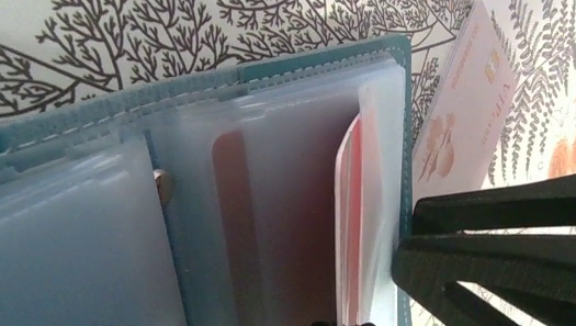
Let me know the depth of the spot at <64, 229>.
Approximately 72 mm
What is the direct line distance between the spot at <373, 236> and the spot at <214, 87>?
Approximately 58 mm
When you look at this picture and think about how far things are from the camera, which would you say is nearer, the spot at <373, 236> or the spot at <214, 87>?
The spot at <214, 87>
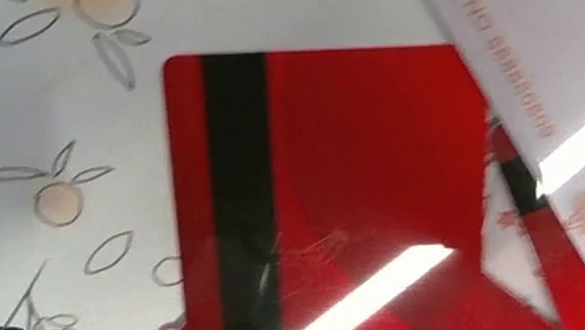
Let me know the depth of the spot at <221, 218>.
Approximately 123 mm
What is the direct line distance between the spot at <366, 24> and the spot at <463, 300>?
Approximately 54 mm
